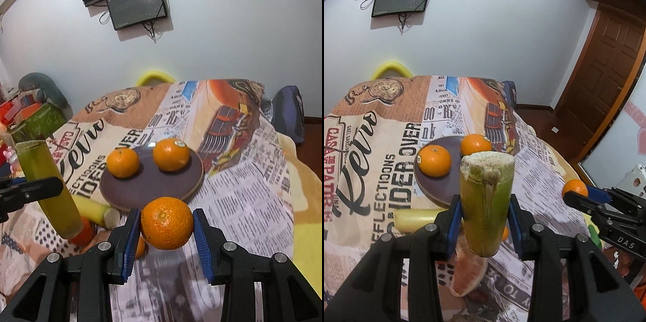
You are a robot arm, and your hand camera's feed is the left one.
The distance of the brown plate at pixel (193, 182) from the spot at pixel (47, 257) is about 25 centimetres.
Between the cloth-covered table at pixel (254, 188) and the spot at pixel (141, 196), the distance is 19 centimetres.
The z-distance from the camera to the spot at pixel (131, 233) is 9 centimetres.
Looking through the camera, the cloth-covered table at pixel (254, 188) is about 25 centimetres away.
